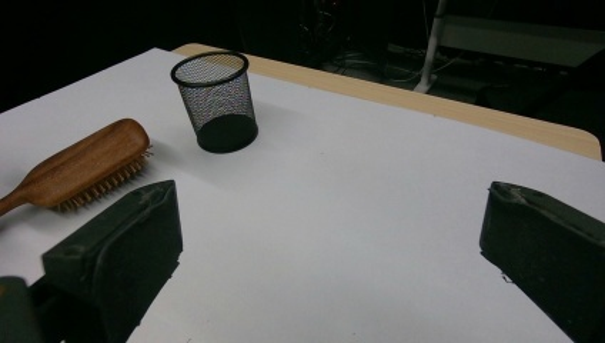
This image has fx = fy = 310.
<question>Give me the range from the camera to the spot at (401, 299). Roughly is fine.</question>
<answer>0.25 m</answer>
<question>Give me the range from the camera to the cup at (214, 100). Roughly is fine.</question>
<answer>0.34 m</answer>
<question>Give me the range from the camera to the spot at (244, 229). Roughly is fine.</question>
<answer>0.31 m</answer>
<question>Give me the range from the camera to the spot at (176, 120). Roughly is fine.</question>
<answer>0.46 m</answer>
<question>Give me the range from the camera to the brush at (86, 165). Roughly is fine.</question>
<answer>0.33 m</answer>
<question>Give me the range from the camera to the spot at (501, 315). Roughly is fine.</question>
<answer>0.23 m</answer>
